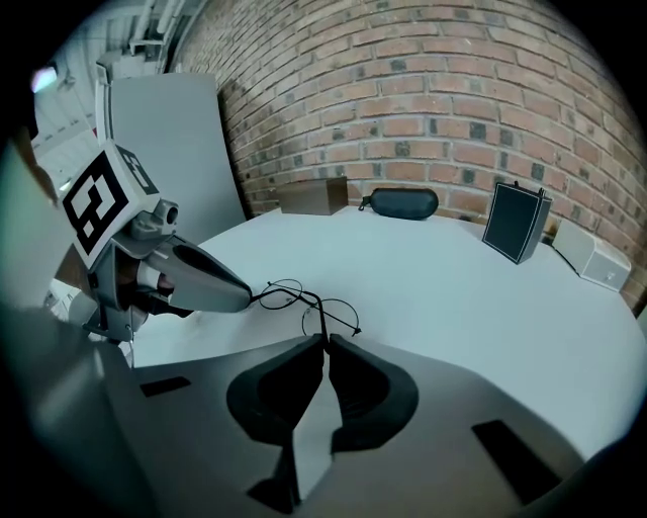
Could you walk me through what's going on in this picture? Two robot grippers are meeting over a white table, holding or touching a pair of thin-framed glasses. Behind them, a few items, including a black case and a dark upright box, are lined up near a brick wall. The gripper on the left carries a cube with black-and-white marker patterns.
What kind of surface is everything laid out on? The things are on a smooth white tabletop.
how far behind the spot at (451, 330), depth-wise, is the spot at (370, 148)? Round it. 10 inches
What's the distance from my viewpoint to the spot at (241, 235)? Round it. 16 inches
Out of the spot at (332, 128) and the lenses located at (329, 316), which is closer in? the lenses located at (329, 316)
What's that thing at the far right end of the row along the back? It's a small white box-shaped object.
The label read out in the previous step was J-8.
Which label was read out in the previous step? The label read out was J-8.
